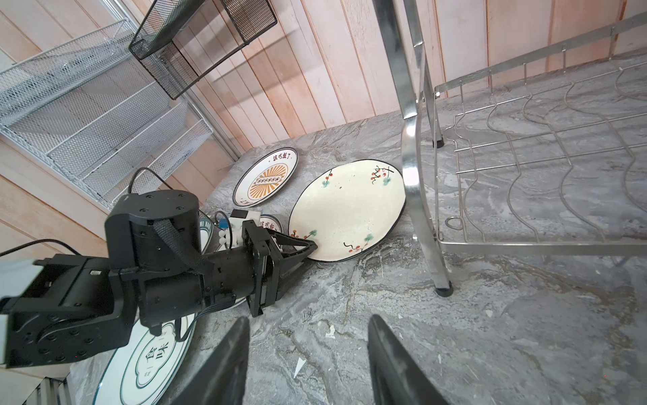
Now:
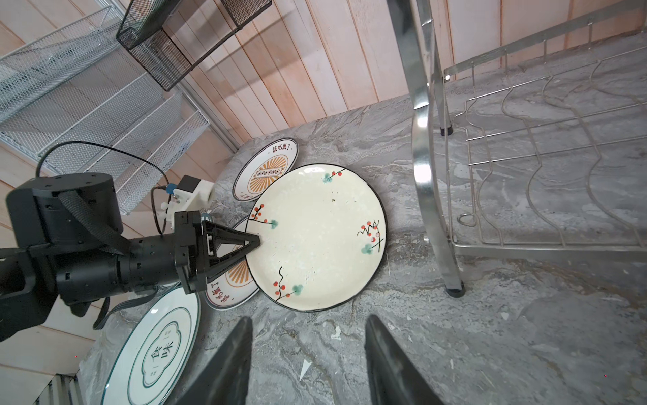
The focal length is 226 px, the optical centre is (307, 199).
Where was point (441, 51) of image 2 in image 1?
[433, 70]
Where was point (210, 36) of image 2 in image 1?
[217, 50]
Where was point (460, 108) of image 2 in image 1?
[451, 123]
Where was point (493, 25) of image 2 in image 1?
[480, 49]
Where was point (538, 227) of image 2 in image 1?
[521, 232]
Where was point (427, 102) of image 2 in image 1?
[415, 113]
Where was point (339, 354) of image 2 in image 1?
[333, 352]
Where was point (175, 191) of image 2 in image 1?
moved
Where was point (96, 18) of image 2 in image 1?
[110, 29]
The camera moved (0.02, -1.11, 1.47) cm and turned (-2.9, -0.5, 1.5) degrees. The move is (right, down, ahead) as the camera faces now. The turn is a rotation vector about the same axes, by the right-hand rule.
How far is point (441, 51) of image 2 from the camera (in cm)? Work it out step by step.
Same point in image 1: (433, 70)
Lens distortion: small, but non-square pixels can throw off triangulation
Estimated depth ≈ 39.7 cm
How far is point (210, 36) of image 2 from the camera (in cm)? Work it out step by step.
Same point in image 1: (217, 50)
Lens distortion: small, but non-square pixels can throw off triangulation
Estimated depth ≈ 57.1 cm
